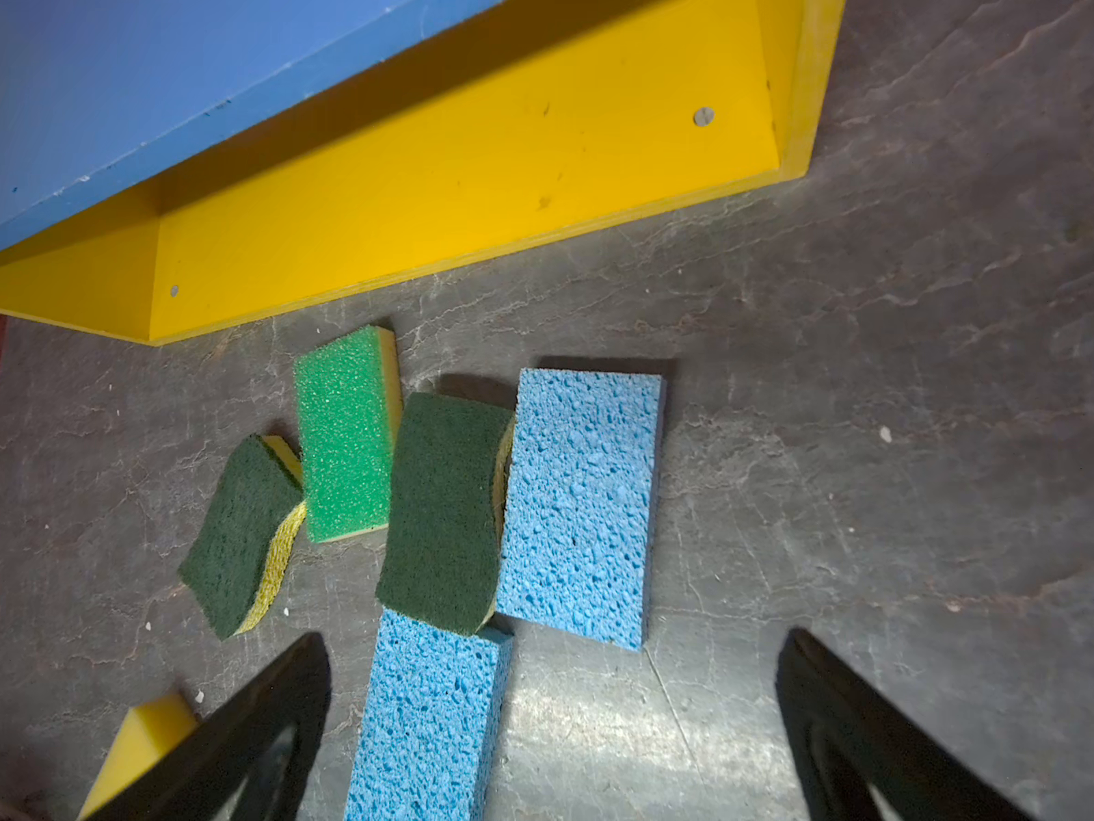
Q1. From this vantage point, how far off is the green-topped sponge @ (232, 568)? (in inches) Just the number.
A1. 11.9

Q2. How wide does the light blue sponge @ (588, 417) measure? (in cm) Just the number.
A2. 7.3

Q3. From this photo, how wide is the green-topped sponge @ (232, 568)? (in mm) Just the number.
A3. 65

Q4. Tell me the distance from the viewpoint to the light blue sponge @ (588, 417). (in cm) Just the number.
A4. 23.0

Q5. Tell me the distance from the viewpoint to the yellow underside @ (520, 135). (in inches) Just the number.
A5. 10.6

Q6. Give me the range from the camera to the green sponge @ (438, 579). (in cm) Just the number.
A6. 23.9

